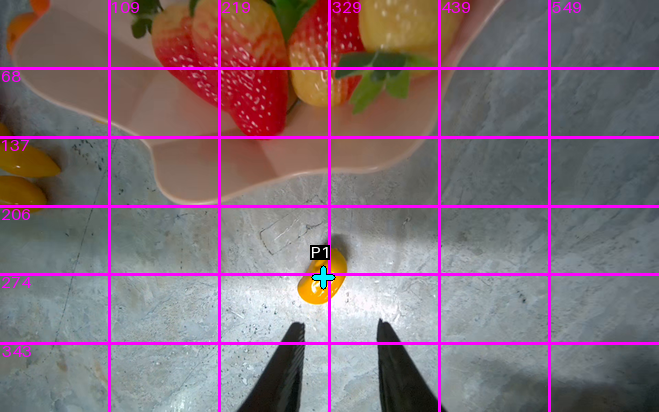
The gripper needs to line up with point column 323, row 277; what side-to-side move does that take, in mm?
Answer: left: 8 mm
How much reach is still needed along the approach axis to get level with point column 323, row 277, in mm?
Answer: 51 mm
